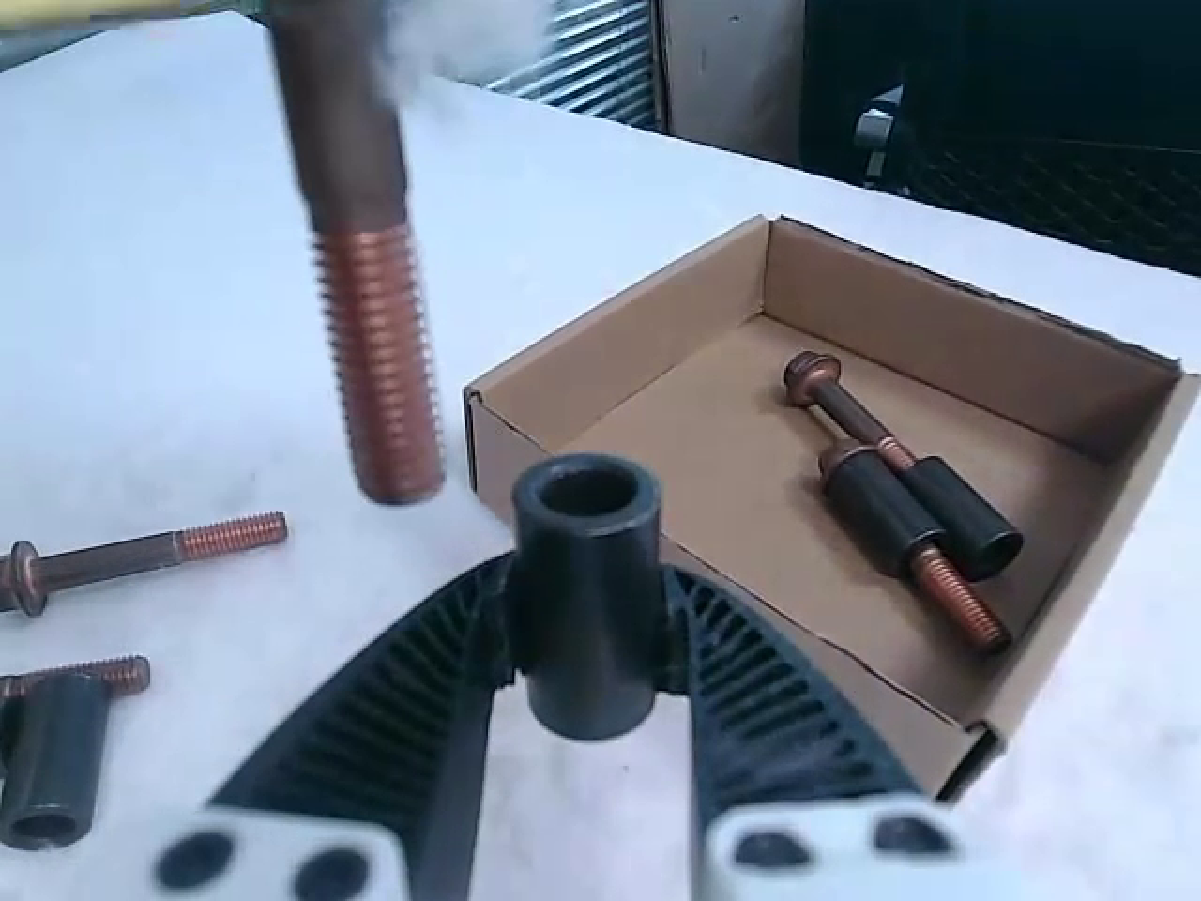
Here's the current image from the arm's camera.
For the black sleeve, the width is 2 cm.
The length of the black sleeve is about 4 cm.
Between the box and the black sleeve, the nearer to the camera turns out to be the black sleeve.
